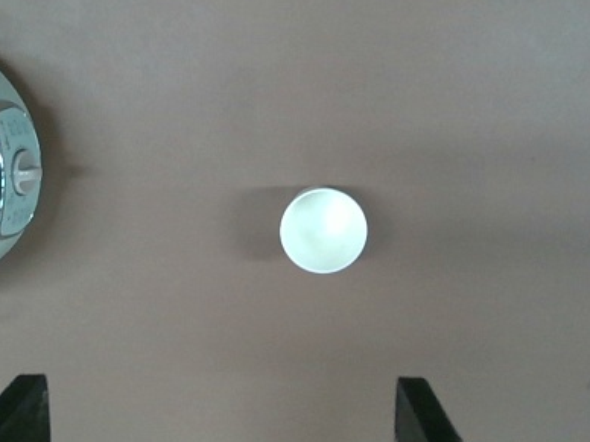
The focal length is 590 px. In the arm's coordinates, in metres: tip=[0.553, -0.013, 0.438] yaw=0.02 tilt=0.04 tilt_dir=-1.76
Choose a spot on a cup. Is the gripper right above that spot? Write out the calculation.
Cup: at (323, 225)
Going straight down, the gripper lands at: (252, 194)
Gap right in the image ≈ 0.066 m
Gap up in the image ≈ -0.021 m
Image right, in the arm's axes = (cos(yaw), sin(yaw)) = (cos(0.02), sin(0.02)) = (1.000, 0.020)
Image up, in the arm's axes = (-sin(yaw), cos(yaw)) = (-0.020, 1.000)
Move = gap right × image right + gap up × image up = 0.066 × (1.000, 0.020) + (-0.021) × (-0.020, 1.000) = (0.066, -0.020) m
New position = tip + move = (0.553, -0.013) + (0.066, -0.020) = (0.619, -0.033) m
Length of the move = √(0.066² + (-0.020)²) = 0.069 m
Lined up (within 0.02 m)? 0.069 ≥ 0.02, so no
